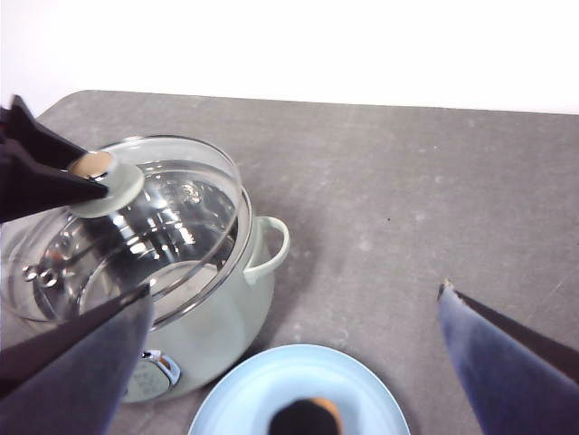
Q: For the hand to aim right at the plate at (245, 399), up or down according to its camera?
A: down
Q: Lateral offset direction of the plate at (245, 399) relative to the TCP: left or right?
A: left
Q: Question for the scene: gripper goes 31 centimetres ahead in its facing direction — is the plate at (245, 399) still beyond it?
A: no
Q: my fingertips and the lid at (182, 208): how far apart?
A: 38.5 centimetres
Q: How much farther forward along the gripper's pointing direction is the steamer at (227, 309) than the fingertips?
A: 19.8 centimetres
Q: Sideways move to line up with the steamer at (227, 309), please.
A: left by 6.2 centimetres
Q: In the end effector frame, what up/down move lines me up with the steamer at (227, 309)?
A: down by 13.9 centimetres
